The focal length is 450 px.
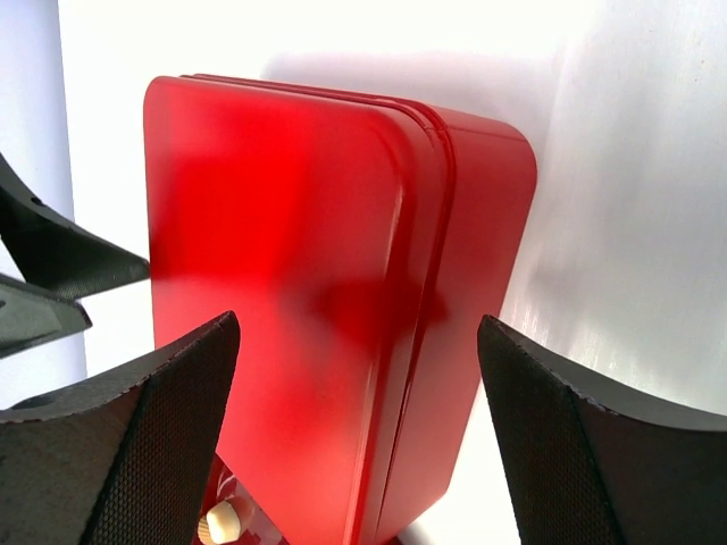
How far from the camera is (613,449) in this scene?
6.9cm

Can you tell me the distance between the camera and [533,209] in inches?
6.36

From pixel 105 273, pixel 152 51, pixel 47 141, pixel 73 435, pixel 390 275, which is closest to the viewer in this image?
pixel 73 435

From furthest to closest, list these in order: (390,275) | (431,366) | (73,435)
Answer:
(431,366) → (390,275) → (73,435)

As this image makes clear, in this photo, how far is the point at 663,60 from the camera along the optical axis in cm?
12.9

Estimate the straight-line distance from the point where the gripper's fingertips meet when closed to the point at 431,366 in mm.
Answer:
28

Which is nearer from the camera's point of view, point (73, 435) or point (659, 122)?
point (73, 435)

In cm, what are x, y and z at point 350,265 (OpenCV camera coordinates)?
(-0.4, -0.2, 13.0)

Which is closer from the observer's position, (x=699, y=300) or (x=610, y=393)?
(x=610, y=393)

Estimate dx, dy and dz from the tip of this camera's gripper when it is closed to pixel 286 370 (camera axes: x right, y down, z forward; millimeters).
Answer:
(-26, 18, 12)

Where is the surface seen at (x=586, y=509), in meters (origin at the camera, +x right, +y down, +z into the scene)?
(0.039, 0.042, 0.078)

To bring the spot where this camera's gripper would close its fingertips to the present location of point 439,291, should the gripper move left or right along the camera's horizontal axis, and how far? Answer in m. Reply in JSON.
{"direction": "right", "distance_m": 0.025}

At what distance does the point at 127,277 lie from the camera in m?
0.272

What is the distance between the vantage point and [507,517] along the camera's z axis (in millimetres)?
185

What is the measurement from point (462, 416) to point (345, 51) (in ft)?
0.589

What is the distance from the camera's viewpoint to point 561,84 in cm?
14.9

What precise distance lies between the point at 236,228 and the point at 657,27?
15.3 cm

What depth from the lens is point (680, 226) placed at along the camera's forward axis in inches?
5.14

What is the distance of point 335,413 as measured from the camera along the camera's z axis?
14.5cm

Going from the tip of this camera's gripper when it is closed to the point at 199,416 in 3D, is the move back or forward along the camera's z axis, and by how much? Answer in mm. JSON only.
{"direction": "back", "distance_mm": 35}

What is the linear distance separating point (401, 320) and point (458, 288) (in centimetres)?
2.7

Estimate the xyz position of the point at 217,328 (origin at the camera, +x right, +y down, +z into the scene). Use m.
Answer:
(-0.043, 0.016, 0.128)

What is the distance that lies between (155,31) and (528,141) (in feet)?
1.157

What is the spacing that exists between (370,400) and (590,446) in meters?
0.068

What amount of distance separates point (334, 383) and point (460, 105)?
0.119 metres

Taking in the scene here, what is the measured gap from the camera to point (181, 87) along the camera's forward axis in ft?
0.624
